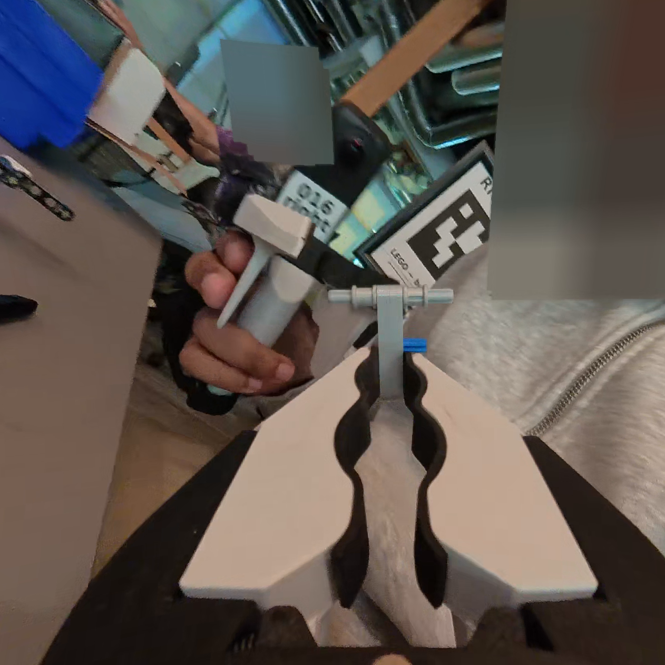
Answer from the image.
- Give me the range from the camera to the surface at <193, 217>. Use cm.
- 125.4 centimeters
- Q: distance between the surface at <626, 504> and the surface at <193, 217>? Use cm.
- 125.2 centimeters
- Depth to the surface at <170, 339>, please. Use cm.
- 31.1 centimeters
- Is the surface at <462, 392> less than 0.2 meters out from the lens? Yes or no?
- yes
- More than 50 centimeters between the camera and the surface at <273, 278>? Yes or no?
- no
